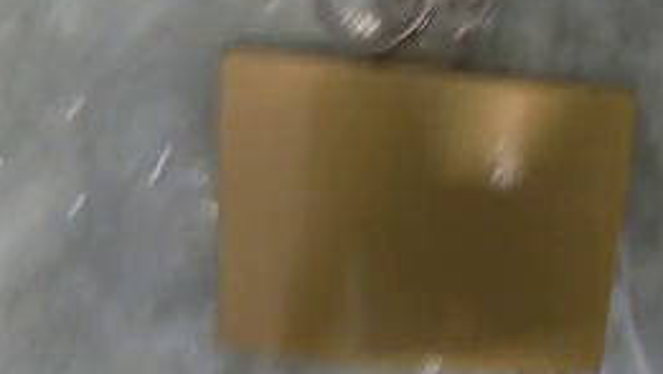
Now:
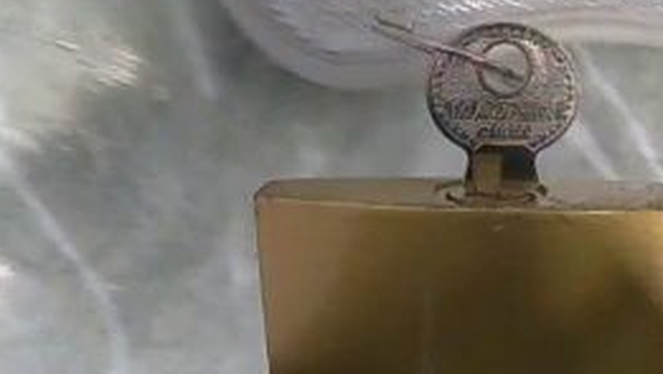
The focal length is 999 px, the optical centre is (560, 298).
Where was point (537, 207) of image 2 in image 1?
moved
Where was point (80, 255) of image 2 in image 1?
out of view
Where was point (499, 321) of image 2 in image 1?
out of view
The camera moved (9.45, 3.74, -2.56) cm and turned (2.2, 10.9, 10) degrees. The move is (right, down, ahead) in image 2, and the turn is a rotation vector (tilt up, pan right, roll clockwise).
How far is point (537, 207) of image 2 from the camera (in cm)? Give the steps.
Same point in image 1: it moved, so can't triangulate
Depth ~ 12.6 cm
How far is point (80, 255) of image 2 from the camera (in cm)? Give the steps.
Same point in image 1: out of view, so can't triangulate
Depth ~ 22.1 cm
